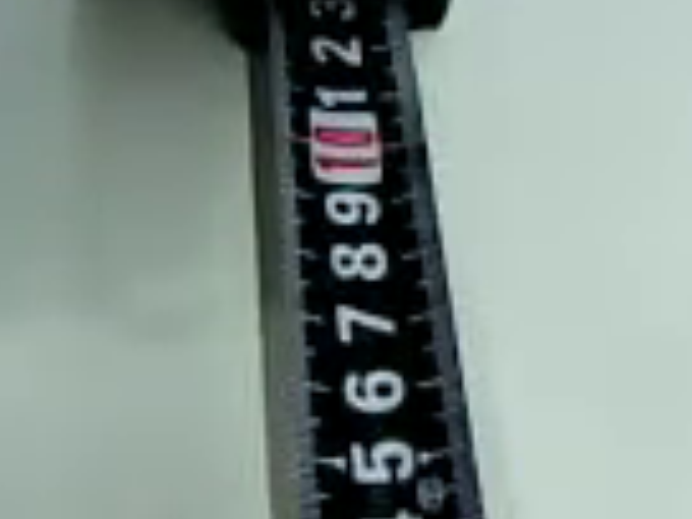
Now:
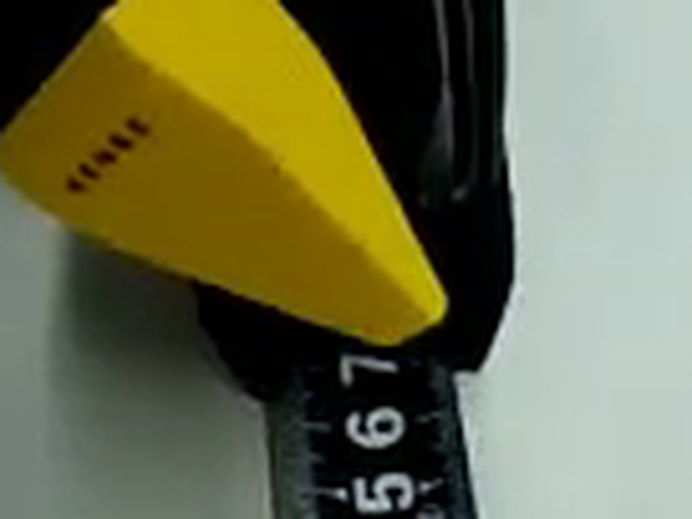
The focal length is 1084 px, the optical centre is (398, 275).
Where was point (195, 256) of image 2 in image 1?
out of view
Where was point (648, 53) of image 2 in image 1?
out of view
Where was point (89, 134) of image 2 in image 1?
out of view
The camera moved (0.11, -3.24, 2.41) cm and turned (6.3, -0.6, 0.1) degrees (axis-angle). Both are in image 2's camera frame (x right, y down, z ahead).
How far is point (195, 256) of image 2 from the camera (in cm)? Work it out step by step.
Match in image 1: out of view, so can't triangulate
Depth ≈ 11.0 cm
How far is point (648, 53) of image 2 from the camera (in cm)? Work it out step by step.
Match in image 1: out of view, so can't triangulate
Depth ≈ 19.6 cm
